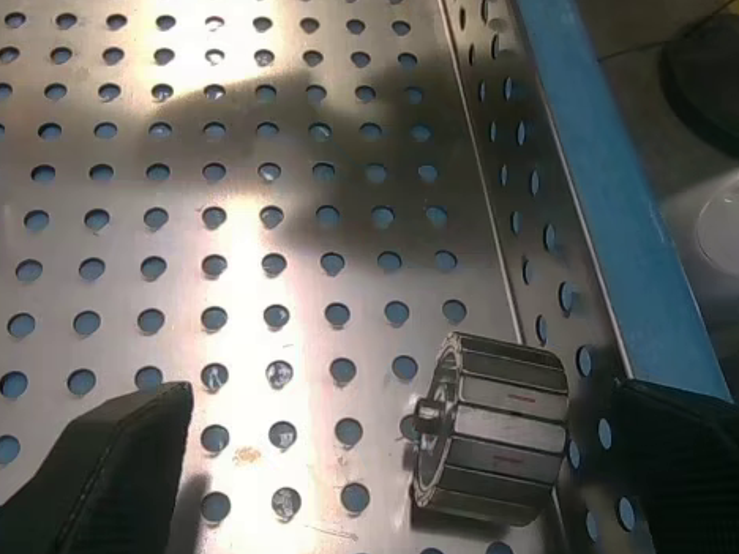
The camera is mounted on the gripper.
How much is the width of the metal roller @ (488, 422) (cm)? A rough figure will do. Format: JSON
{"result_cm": 3}
